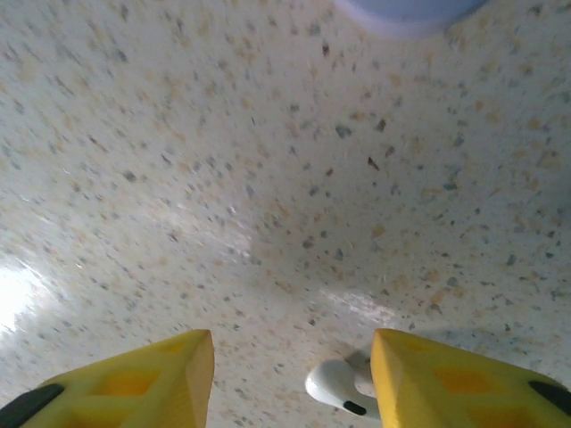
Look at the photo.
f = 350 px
Work out how far the gripper fingertips are from the white earbud @ x=339, y=385. A rough figure will do. Reply in plain English.
Answer: My estimate: 1 inch.
